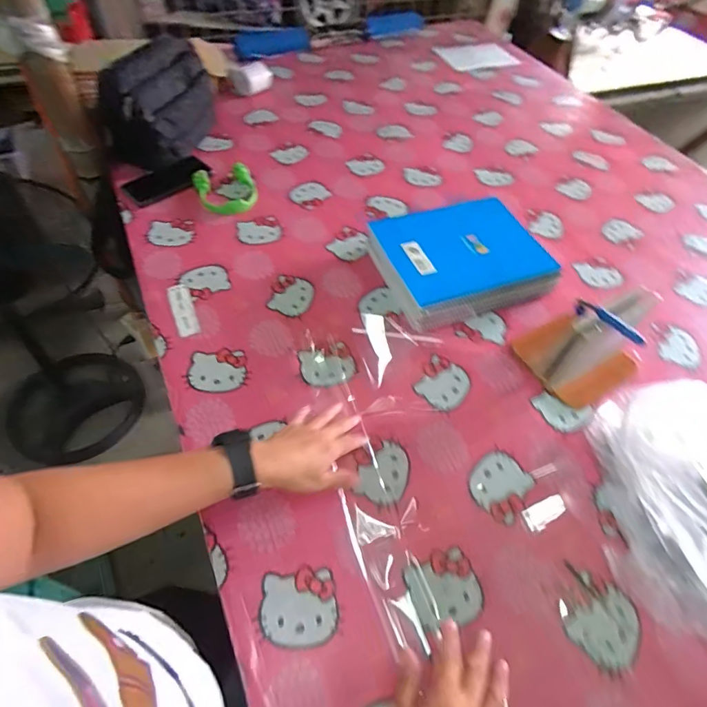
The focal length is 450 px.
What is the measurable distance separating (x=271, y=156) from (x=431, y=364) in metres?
0.609

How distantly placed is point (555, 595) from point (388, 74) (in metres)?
1.313

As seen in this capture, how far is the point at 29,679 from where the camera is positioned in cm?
19.8

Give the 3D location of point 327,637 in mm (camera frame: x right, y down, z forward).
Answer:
(-26, 285, 456)

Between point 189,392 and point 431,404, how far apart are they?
0.329 m

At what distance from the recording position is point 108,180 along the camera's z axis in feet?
2.869

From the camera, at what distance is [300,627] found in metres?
0.459

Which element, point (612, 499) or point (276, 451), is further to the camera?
point (612, 499)

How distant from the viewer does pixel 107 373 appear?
156.3cm

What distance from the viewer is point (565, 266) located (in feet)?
2.678

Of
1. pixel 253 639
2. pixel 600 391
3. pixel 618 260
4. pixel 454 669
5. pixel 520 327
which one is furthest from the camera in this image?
pixel 618 260

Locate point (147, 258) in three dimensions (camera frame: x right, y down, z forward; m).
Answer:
(-0.347, -0.159, 0.765)

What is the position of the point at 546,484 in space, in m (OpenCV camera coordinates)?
(0.241, 0.163, 0.566)

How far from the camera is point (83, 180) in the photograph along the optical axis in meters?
0.885

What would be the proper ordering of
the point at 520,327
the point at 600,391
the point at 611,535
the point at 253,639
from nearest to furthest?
the point at 253,639, the point at 611,535, the point at 600,391, the point at 520,327

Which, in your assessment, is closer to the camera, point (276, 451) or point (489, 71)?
point (276, 451)

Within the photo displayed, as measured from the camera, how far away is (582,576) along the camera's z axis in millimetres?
494

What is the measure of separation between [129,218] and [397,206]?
1.613ft

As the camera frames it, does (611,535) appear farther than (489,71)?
No

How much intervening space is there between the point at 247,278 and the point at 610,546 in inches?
24.51

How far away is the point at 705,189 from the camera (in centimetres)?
102.6

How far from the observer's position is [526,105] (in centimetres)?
116.9

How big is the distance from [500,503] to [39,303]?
119.1 centimetres
